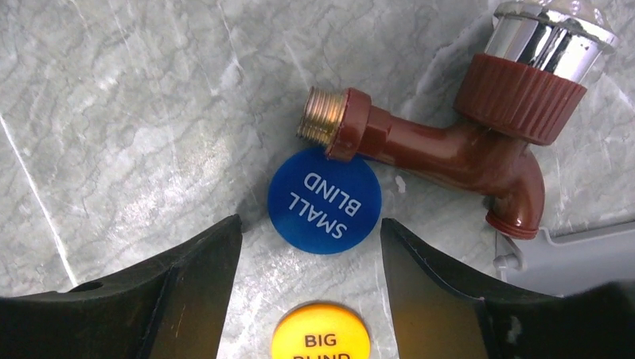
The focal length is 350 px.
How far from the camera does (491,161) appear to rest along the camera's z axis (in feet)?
0.406

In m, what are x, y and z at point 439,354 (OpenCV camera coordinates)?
(0.026, 0.038, 0.073)

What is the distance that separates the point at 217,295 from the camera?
0.116 m

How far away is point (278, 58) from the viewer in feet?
0.445

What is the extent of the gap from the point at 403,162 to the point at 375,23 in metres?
0.055

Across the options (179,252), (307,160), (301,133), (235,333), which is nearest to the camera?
(179,252)

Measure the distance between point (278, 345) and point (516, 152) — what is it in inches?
5.35

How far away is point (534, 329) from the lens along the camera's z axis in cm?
4.5

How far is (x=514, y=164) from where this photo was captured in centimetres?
12.5

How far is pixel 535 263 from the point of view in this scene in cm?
15.9

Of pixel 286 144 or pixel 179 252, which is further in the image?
pixel 286 144

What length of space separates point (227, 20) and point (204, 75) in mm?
23

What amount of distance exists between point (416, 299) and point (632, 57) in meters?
0.140

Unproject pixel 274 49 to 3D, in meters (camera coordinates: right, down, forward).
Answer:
(-0.017, -0.051, 0.135)

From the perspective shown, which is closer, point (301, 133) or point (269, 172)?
point (301, 133)

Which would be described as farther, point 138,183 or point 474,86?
point 138,183

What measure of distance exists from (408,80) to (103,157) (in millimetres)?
130

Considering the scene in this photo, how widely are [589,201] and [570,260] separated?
30mm

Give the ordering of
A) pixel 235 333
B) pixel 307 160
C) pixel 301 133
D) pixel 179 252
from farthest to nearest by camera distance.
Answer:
pixel 235 333 > pixel 307 160 > pixel 301 133 > pixel 179 252

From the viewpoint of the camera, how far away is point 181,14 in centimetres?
13.1

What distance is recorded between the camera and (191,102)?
13.9 cm

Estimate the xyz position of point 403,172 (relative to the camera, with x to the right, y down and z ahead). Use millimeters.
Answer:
(37, -3, 149)

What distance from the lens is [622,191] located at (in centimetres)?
15.4
